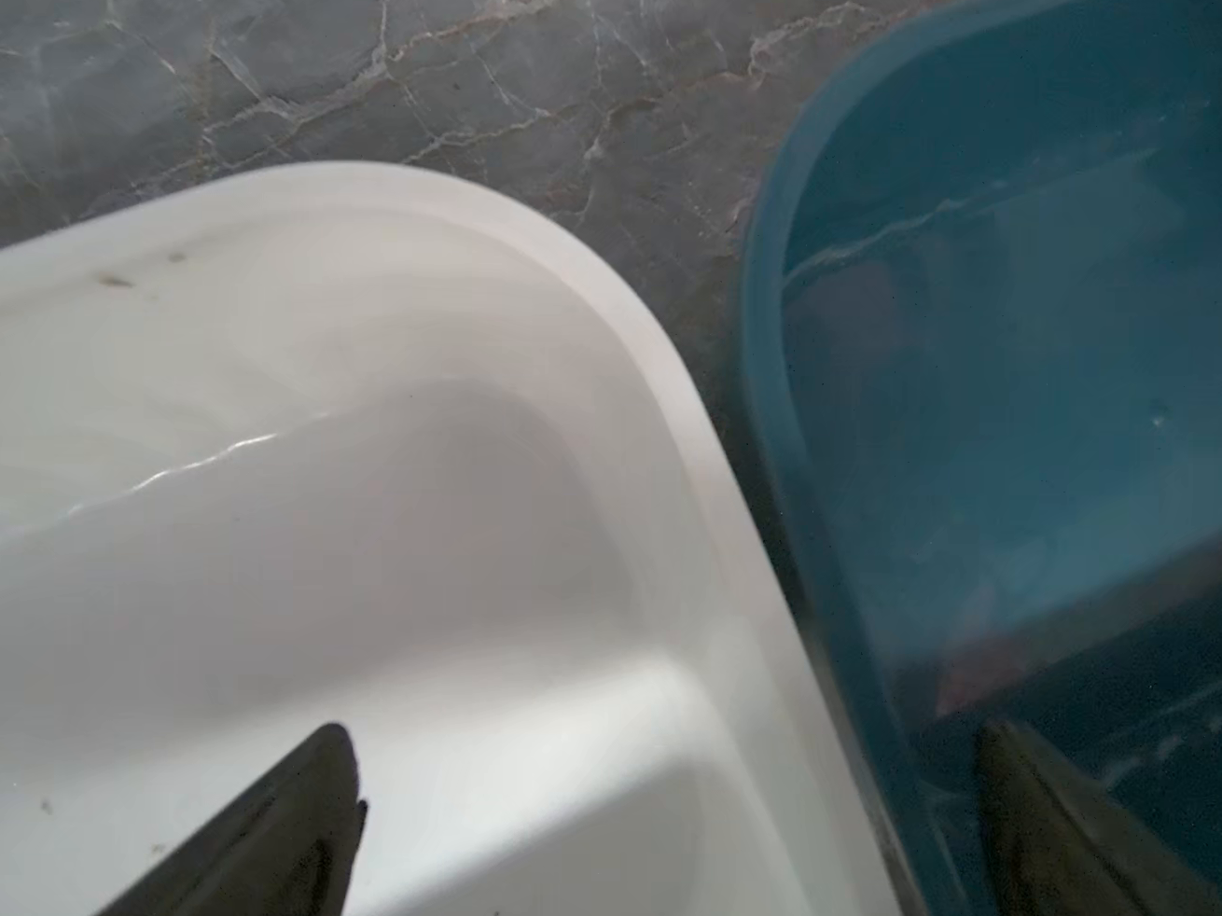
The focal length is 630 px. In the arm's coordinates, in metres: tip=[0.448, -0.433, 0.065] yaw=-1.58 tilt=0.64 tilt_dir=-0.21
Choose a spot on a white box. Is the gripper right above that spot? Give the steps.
White box: pixel (240, 451)
Where the gripper would land: (629, 686)
Error right in the image ~ -0.083 m
Error up in the image ~ 0.047 m
Image right, in the arm's axes = (cos(yaw), sin(yaw)) = (cos(-1.58), sin(-1.58)) = (-0.009, -1.000)
Image up, in the arm's axes = (-sin(yaw), cos(yaw)) = (1.000, -0.009)
Move = error right * image right + error up * image up = -0.083 * (-0.009, -1.000) + 0.047 * (1.000, -0.009) = (0.048, 0.083) m
Target = tip + move = (0.448, -0.433) + (0.048, 0.083) = (0.496, -0.350) m
Length of the move = sqrt(0.048**2 + 0.083**2) = 0.096 m
Lined up (within 0.02 m)? 0.096 >= 0.02, so no
